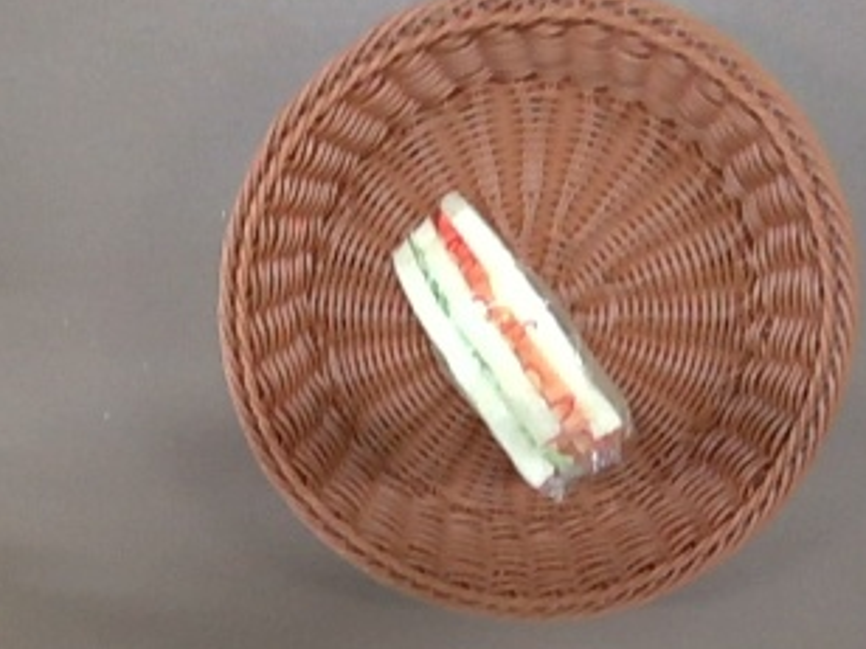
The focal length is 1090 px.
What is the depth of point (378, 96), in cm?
49.6
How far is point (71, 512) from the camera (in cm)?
60.1
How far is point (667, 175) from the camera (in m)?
0.521
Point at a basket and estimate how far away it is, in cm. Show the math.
Position in the image: (619, 139)
Endpoints: (223, 299), (856, 299)
Apparent size = 856 - 223 = 633 px
Real size ~ 28.9 cm
Depth = focal length * real size / apparent size = 1090 * 28.9 / 633 = 49.8 cm
